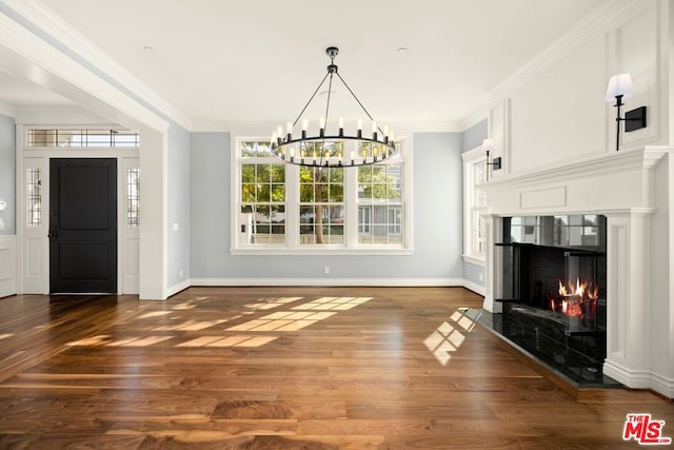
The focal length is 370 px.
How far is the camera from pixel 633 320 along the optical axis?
254 centimetres

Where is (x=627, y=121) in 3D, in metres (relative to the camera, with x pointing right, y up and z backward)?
(2.14, 0.76, -2.71)

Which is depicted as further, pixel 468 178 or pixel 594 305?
pixel 468 178

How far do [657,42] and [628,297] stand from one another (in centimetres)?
175

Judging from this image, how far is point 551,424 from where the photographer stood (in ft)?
7.05

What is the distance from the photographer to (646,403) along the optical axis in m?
2.37

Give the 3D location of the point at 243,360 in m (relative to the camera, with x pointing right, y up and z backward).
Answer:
(-0.79, -1.15, -3.10)

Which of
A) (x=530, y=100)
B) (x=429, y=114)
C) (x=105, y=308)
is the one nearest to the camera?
(x=530, y=100)

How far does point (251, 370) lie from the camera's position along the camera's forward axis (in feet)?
9.54

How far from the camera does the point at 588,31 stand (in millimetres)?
3123

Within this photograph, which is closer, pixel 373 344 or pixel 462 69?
pixel 373 344

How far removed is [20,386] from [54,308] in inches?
110

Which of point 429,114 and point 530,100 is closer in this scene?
point 530,100

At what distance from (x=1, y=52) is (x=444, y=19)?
355 cm

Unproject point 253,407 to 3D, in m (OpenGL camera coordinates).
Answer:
(-0.53, -1.16, -2.34)

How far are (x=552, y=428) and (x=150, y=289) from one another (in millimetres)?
5252

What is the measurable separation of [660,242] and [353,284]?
4.55 meters

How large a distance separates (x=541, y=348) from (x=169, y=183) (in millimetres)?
5260

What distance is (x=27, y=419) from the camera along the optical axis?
2188mm

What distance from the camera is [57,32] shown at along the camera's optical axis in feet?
10.6

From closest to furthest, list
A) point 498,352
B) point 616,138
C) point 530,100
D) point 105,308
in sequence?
point 616,138, point 498,352, point 530,100, point 105,308

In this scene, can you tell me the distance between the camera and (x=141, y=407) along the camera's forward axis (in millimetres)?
2336

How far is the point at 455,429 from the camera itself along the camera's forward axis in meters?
2.10
